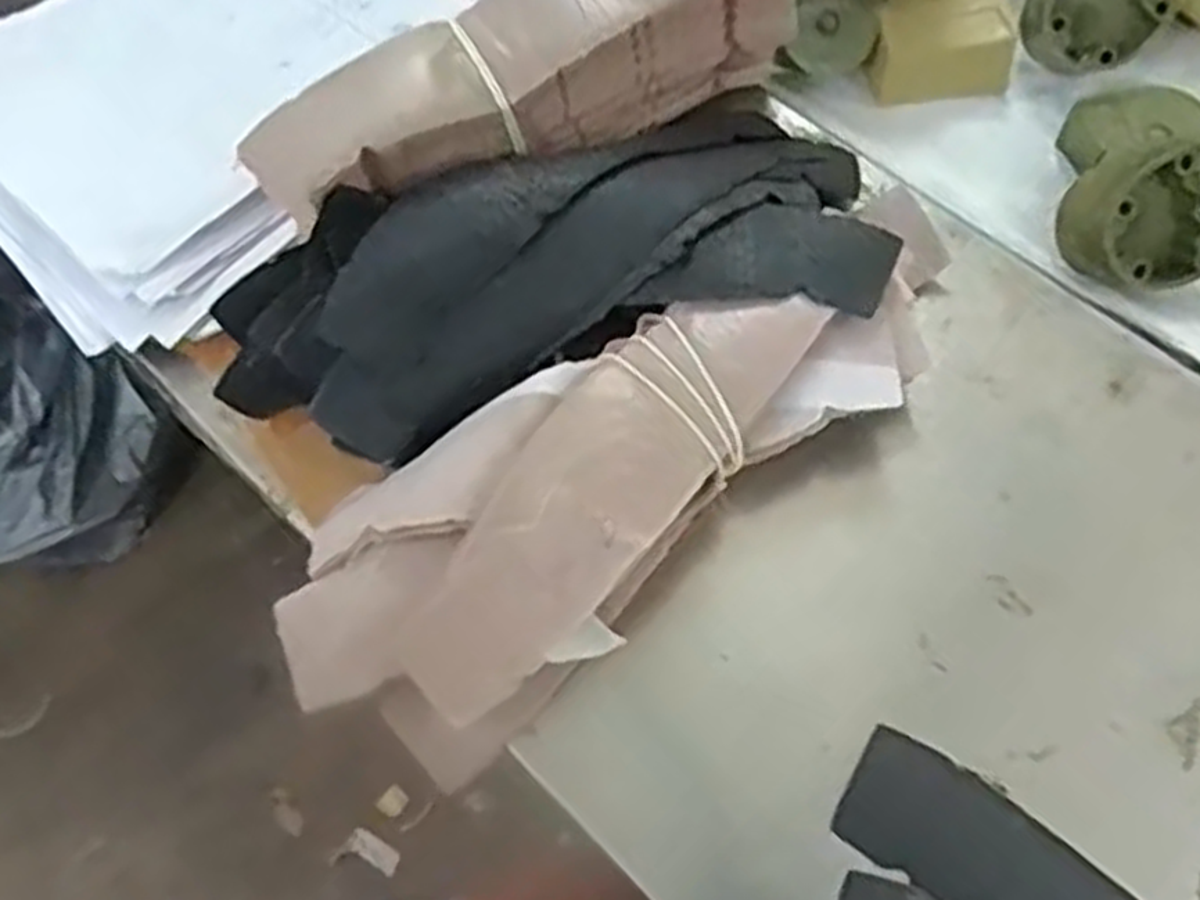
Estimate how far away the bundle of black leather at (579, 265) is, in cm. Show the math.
Opposite edges: (220, 377), (861, 174)
Real size ~ 21.8 cm
Apparent size = sqrt((861 - 220)**2 + (377 - 174)**2) = 672 px
Focal length ~ 1080 px
Distance = focal length * real size / apparent size = 1080 * 21.8 / 672 = 35.0 cm
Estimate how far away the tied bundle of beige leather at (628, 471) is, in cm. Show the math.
Opposite edges: (309, 709), (904, 186)
Real size ~ 24.1 cm
Apparent size = sqrt((904 - 309)**2 + (709 - 186)**2) = 792 px
Distance = focal length * real size / apparent size = 1080 * 24.1 / 792 = 32.9 cm
